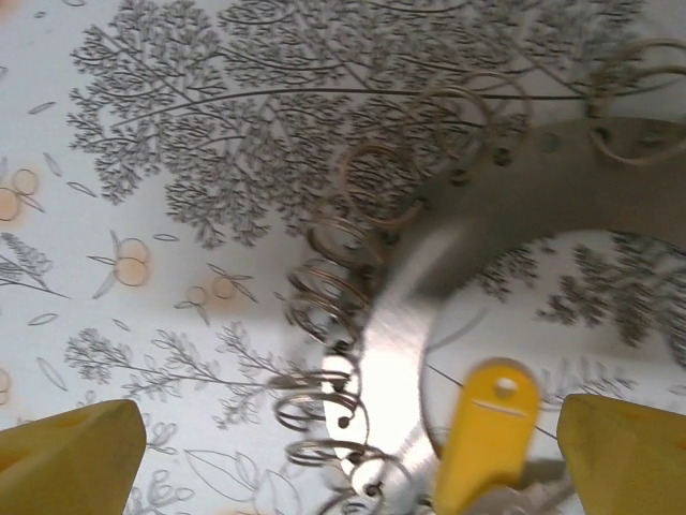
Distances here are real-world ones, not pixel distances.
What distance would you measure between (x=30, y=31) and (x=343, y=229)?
4.33 inches

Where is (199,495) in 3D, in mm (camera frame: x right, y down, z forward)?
(-48, 78, 135)

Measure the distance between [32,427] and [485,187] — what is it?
0.365 feet

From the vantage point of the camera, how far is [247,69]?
0.114 metres

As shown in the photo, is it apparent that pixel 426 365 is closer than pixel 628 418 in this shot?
No

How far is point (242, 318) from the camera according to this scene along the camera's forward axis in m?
0.124

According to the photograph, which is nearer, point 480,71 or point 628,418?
point 628,418

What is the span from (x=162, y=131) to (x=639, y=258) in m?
0.134

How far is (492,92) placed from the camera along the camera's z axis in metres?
0.106

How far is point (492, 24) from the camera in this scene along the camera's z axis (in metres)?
0.104

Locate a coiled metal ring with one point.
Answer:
[397,322]

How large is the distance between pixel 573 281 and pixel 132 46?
5.45 inches

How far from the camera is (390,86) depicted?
109 millimetres

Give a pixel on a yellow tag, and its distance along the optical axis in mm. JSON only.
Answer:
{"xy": [488, 429], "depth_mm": 115}

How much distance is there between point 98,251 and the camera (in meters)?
0.129

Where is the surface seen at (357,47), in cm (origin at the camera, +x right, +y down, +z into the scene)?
(0.3, -5.5, 10.9)

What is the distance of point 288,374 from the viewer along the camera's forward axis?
125 mm

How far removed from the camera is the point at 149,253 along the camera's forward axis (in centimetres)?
12.6

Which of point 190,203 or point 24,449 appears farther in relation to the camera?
point 190,203
